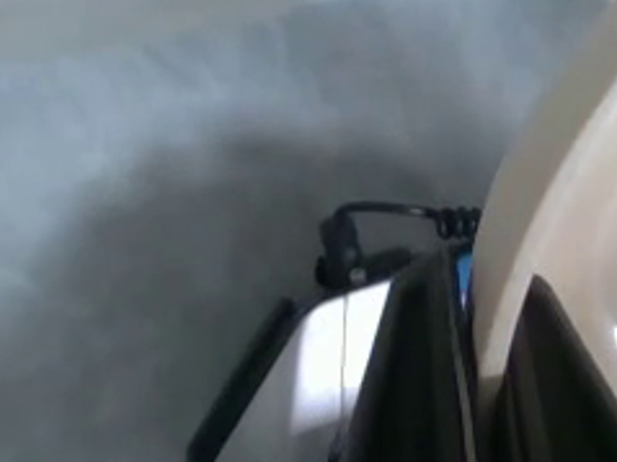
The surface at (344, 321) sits 55.2 cm from the camera.
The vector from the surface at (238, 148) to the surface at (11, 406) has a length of 30.1 cm.
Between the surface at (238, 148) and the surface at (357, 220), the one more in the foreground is the surface at (357, 220).
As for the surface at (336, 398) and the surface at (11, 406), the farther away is the surface at (11, 406).
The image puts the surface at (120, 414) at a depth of 78.2 cm.
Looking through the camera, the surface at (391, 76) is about 82.5 cm away.
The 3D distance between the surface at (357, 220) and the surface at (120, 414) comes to 33.7 cm.
